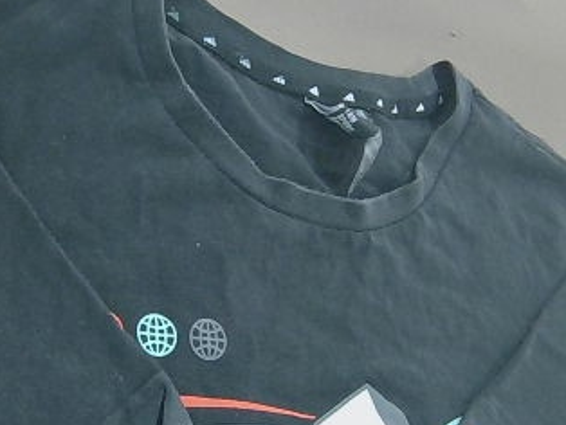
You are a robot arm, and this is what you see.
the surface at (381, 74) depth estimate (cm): 47
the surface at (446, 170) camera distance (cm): 47
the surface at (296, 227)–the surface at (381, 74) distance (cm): 12
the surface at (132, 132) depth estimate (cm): 36
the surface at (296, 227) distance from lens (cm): 39
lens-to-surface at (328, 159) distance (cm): 43
